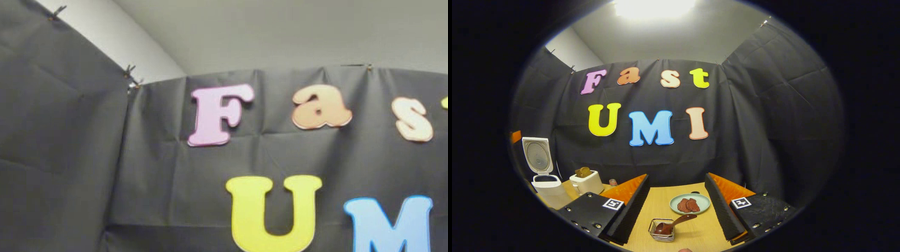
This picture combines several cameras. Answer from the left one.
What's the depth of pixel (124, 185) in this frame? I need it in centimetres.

I'd say 113.7cm.

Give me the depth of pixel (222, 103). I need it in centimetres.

128.3cm or so.

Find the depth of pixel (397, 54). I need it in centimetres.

Around 240.9cm.

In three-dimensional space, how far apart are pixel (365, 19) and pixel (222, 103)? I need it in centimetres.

roughly 195.8cm

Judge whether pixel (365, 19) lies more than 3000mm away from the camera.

No

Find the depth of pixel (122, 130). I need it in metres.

About 1.354m.

